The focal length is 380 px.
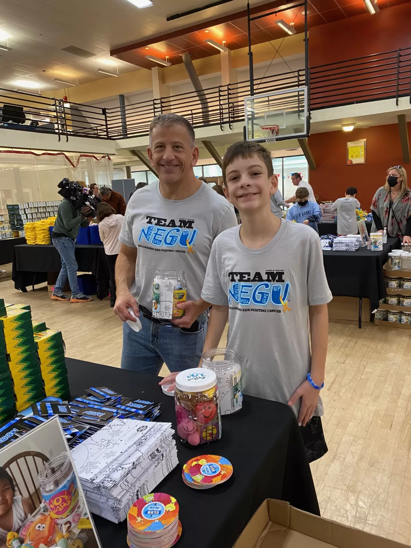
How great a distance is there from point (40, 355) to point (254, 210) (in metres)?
0.80

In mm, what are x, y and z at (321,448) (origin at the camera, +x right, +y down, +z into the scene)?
(414, 623, 1354)

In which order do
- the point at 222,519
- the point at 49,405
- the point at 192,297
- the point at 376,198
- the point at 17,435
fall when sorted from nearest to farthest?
1. the point at 222,519
2. the point at 17,435
3. the point at 49,405
4. the point at 192,297
5. the point at 376,198

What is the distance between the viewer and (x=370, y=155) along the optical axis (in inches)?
403

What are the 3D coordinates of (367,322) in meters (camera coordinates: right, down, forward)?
(1.79, 0.54, 4.20)

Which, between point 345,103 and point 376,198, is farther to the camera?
point 345,103

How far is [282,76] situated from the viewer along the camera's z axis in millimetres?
11539

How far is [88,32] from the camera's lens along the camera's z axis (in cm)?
977

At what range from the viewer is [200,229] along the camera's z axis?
60.4 inches

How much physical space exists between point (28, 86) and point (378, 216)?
14286 millimetres

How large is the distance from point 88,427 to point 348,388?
234cm

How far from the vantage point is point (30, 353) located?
43.9 inches

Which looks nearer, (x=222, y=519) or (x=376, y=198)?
(x=222, y=519)

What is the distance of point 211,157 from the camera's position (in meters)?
13.9

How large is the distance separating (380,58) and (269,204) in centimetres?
1050

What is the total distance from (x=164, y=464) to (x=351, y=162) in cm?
1103

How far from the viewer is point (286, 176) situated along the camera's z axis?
1289cm

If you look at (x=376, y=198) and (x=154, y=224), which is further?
(x=376, y=198)

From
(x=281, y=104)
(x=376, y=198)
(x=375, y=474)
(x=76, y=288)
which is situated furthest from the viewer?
(x=281, y=104)

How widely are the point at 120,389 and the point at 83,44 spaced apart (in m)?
11.8

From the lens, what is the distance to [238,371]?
1.05 metres

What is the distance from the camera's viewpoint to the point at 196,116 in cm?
1348

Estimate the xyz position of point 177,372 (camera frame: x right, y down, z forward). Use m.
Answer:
(-0.10, 0.34, 1.33)
